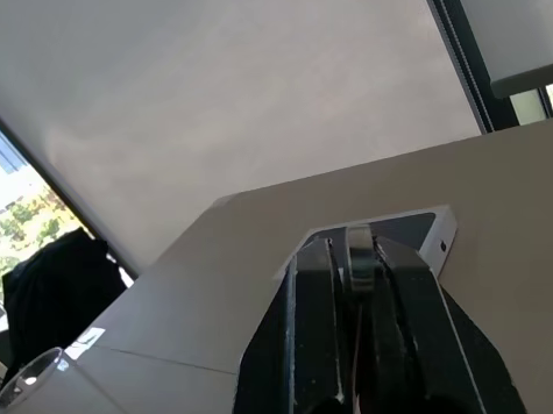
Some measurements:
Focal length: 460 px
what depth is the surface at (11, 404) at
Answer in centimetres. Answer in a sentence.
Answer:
The camera is separated from the surface at (11, 404) by 36.6cm.
